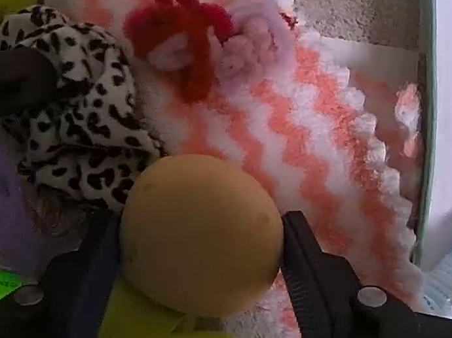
check: width of the tan egg-shaped sponge < 2 centimeters? Answer yes or no.
No.
